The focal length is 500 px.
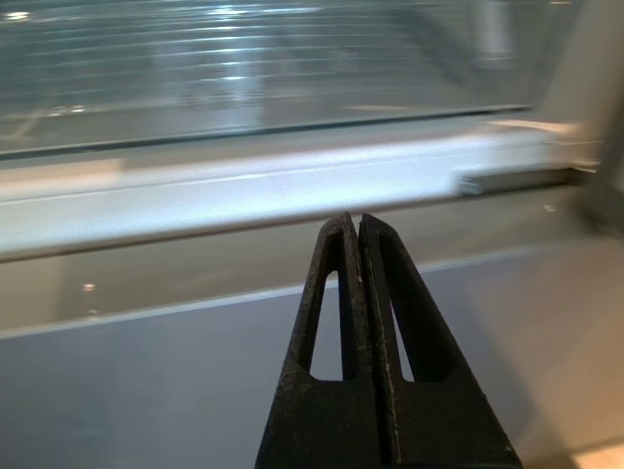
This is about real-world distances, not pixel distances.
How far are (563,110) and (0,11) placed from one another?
0.369m

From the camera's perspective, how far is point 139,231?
336mm

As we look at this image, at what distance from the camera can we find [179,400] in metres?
0.358

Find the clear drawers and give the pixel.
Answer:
(167, 51)

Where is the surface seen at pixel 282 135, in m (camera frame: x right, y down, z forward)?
(-0.020, -0.068, 0.341)

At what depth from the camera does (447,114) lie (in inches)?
14.61

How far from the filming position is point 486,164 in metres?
0.377

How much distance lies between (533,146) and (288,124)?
189 millimetres

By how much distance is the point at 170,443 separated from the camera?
393mm

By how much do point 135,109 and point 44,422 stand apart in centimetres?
22.5

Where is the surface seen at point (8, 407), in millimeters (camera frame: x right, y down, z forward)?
(-201, 115, 323)

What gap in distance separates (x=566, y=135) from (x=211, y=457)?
393 millimetres

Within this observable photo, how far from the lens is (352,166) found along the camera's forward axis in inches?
13.85

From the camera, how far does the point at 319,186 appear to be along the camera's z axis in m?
0.353

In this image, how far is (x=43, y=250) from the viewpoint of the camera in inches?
12.66
